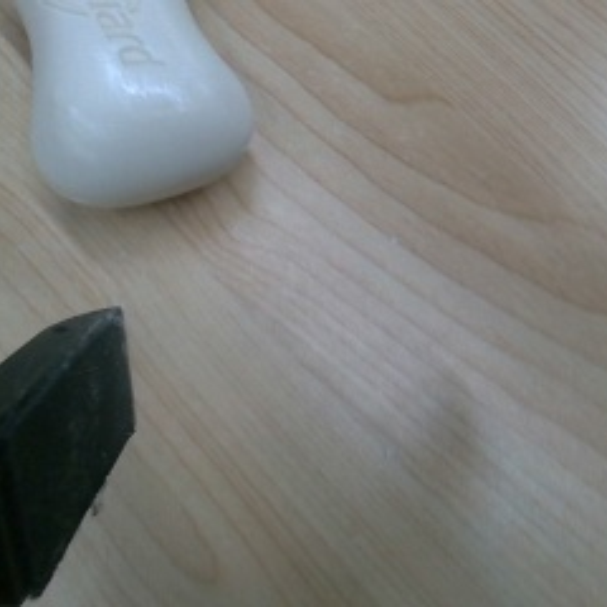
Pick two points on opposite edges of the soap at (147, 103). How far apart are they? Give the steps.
True size ≈ 4.9 cm
Opposite edges: (31, 103), (249, 103)
Size in the image = 249 - 31 = 218 px
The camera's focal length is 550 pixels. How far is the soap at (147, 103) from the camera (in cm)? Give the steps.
Depth = focal length * true size / size in the image = 550 * 4.9 / 218 = 12.4 cm
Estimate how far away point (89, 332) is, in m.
0.08
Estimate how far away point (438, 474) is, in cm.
13.1
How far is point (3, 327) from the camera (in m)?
0.13
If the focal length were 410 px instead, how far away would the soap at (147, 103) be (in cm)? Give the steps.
Depth = focal length * true size / size in the image = 410 * 4.9 / 218 = 9.2 cm
